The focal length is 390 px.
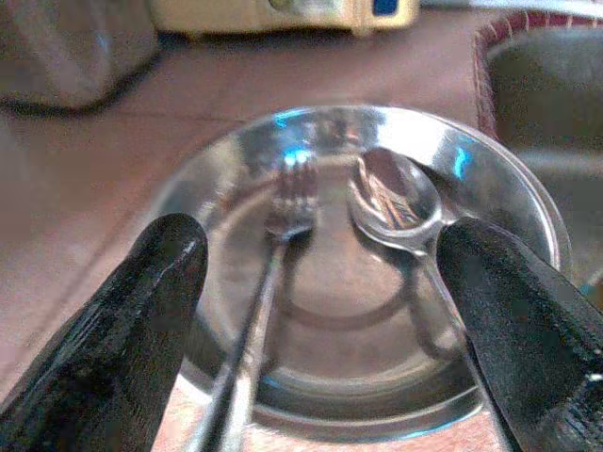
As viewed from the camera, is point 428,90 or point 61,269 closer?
point 61,269

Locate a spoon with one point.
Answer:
[397, 201]

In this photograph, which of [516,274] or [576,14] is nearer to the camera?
[516,274]

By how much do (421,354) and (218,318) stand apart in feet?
0.255

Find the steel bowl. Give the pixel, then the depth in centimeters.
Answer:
(490, 201), 16.9 centimeters

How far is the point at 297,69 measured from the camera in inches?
11.61

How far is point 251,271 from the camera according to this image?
0.165 meters

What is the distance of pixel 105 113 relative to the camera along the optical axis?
28.3cm

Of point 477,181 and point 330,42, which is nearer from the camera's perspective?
point 477,181

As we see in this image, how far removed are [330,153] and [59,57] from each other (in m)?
0.190

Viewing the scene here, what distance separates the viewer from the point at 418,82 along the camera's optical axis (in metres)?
0.268

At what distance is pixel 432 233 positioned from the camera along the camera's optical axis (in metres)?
0.165

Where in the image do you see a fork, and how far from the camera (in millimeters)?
(283, 217), 179 millimeters

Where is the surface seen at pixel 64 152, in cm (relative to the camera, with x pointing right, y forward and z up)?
(-16.4, 25.7, 5.0)

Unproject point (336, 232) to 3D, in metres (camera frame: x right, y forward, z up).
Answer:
(0.015, 0.177, -0.003)

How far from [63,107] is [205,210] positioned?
0.174 metres

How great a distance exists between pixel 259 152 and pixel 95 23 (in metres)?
0.159

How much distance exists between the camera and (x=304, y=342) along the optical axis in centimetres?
14.2

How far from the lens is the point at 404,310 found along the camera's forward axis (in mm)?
149

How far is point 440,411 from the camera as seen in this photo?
0.104 metres
